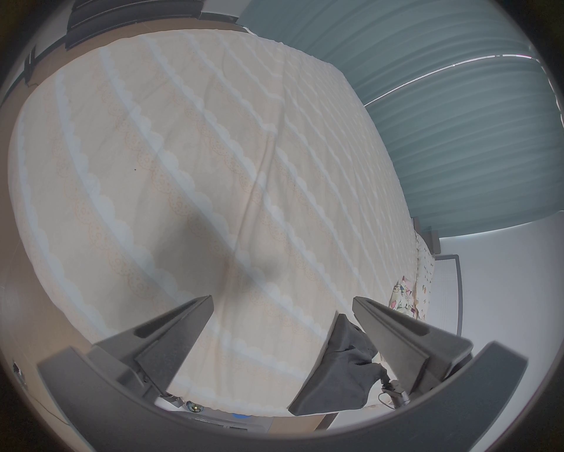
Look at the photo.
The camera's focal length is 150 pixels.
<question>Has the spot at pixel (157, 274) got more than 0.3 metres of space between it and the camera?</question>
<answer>No.</answer>
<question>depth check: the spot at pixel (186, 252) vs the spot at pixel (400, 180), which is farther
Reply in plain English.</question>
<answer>The spot at pixel (400, 180).</answer>
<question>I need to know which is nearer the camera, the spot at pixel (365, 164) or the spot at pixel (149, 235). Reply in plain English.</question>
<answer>The spot at pixel (149, 235) is nearer the lens.</answer>
